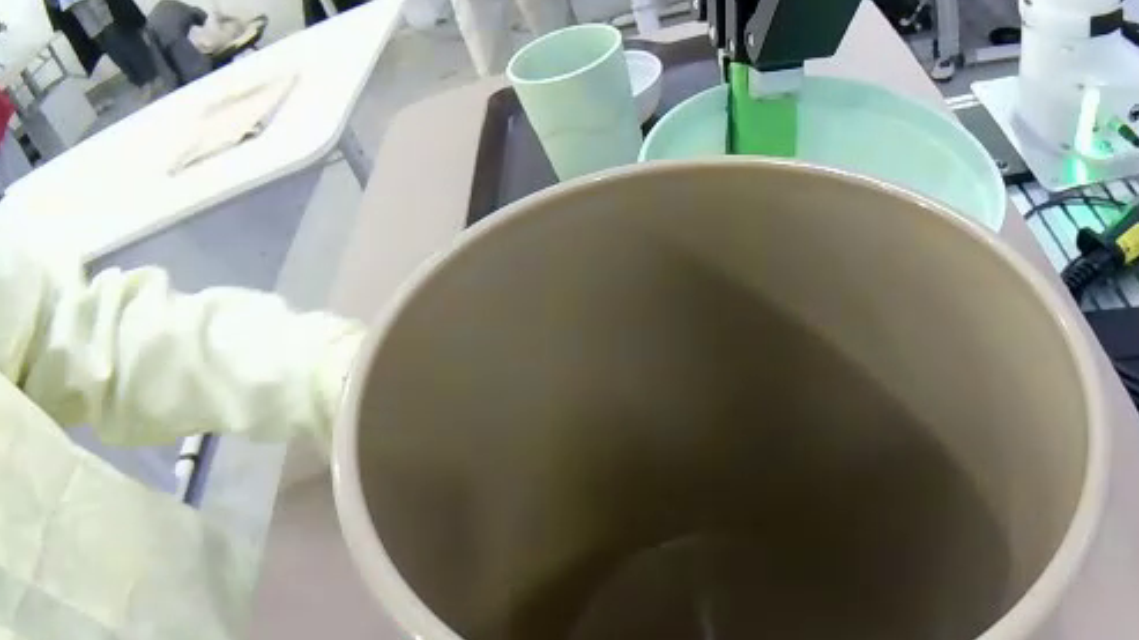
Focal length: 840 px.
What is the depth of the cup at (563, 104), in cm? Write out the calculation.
True span ≈ 7.7 cm
Endpoints: (527, 114), (630, 86)
Span in the image = √((630 - 527)² + (114 - 86)²) = 107 px
Depth = focal length × true span / span in the image = 840 × 7.7 / 107 = 60.4 cm
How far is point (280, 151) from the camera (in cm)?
104.1
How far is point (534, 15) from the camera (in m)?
2.577
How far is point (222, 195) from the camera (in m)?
1.019
